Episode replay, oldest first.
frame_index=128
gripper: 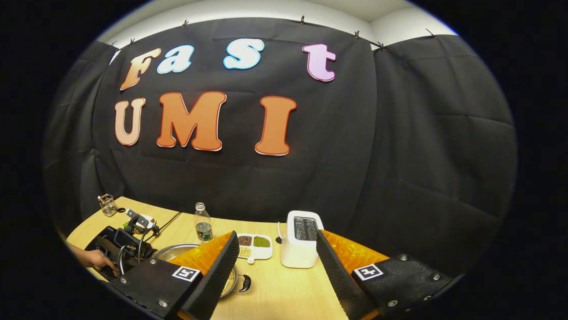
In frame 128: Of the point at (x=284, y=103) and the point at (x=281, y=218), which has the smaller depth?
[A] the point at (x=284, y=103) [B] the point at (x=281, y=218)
A

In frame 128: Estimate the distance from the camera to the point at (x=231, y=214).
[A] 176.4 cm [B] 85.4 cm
B

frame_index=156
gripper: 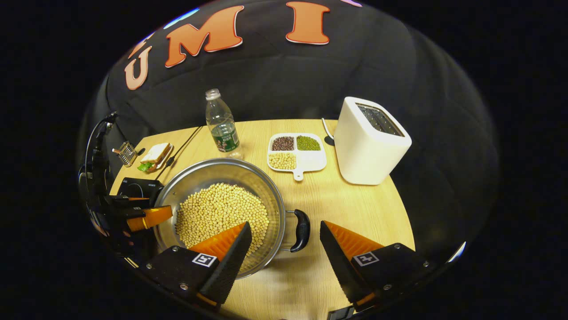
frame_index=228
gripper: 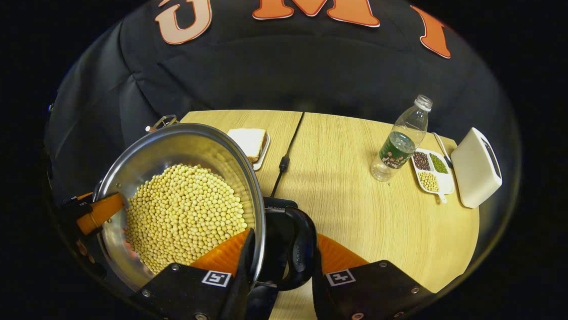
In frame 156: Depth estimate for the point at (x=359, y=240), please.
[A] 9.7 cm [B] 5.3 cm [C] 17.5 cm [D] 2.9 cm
A

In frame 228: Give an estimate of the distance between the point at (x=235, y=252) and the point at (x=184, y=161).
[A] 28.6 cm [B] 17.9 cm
B

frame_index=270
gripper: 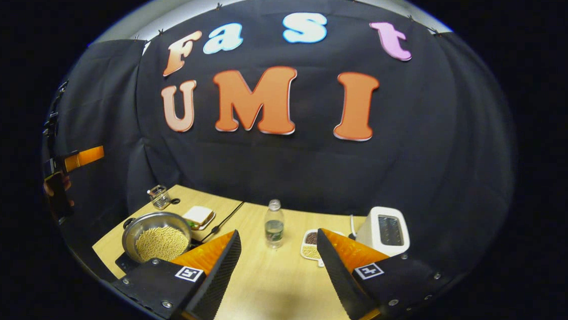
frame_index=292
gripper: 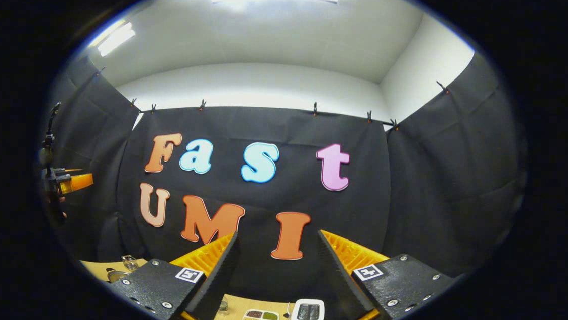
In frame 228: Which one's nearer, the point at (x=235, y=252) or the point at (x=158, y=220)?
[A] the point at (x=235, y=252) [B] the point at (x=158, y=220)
A

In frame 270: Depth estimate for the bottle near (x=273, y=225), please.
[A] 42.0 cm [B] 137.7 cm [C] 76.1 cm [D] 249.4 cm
A

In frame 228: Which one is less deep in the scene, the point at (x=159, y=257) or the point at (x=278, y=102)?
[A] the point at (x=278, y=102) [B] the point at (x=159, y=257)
B

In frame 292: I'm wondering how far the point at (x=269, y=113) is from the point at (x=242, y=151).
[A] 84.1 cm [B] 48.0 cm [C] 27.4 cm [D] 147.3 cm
C

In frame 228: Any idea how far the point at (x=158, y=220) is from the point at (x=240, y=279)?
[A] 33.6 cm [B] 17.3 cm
B

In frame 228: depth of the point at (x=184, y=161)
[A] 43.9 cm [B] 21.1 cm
B

